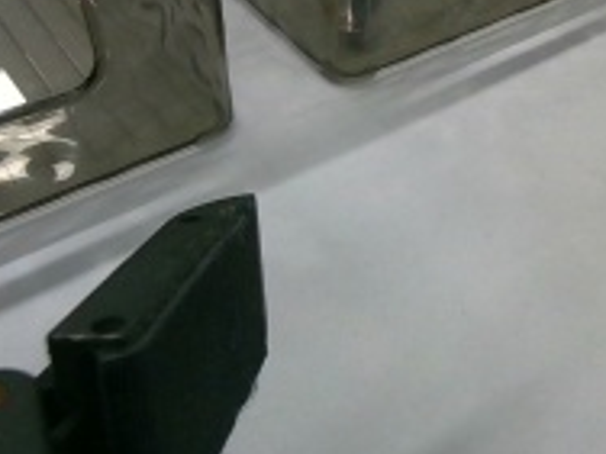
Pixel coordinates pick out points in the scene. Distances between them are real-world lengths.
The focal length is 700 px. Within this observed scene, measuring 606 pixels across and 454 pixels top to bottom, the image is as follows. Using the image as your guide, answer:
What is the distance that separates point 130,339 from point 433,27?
0.18 meters

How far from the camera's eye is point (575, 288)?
6.79 inches

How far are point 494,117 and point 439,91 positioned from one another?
0.02m

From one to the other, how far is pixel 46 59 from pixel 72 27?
1.8cm

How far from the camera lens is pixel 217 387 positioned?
87 mm

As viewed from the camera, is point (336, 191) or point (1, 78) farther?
point (1, 78)

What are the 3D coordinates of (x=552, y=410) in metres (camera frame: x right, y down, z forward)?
(0.056, 0.042, 0.151)

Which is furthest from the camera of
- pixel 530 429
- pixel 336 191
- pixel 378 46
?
pixel 378 46

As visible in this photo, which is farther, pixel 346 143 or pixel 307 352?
pixel 346 143

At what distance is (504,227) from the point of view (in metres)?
0.19

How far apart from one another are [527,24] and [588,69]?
3.2cm

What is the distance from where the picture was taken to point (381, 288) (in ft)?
0.58

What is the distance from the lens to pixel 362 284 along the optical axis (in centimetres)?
17.8

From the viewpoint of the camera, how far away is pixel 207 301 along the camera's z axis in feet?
0.28

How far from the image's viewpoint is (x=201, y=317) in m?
0.08

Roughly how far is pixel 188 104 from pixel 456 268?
85 millimetres

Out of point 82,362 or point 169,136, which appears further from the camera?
point 169,136

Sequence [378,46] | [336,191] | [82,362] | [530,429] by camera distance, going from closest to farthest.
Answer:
[82,362], [530,429], [336,191], [378,46]

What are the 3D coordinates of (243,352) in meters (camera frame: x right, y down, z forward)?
(-0.007, 0.016, 0.094)

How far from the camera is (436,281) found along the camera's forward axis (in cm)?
17.7

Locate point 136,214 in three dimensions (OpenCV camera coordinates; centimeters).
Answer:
(-4.2, -0.4, 19.6)

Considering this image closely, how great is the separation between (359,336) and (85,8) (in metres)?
0.10

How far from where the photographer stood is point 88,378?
71 millimetres
